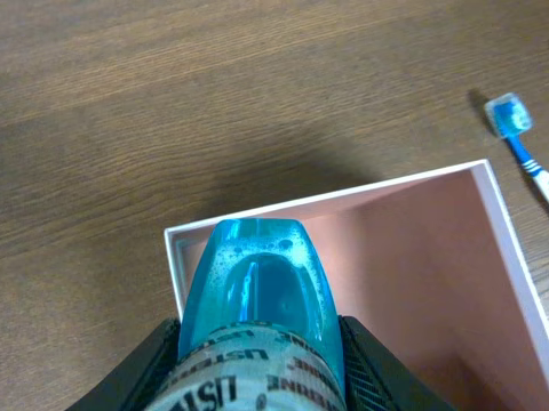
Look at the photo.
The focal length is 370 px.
> Give the 3D distance separating the spot at pixel (166, 48) and the spot at pixel (50, 348). (in m)
0.249 m
> Tell me the distance from the viewpoint to the spot at pixel (48, 133). (in m)
0.281 m
> Estimate the camera's range to the spot at pixel (157, 126). (in m)
0.295 m
> So how far away from us is the spot at pixel (36, 122) in this picture? (in m)
0.282 m
> From where this photo was taken, how far away is the spot at pixel (50, 348)? (in m)
0.251 m
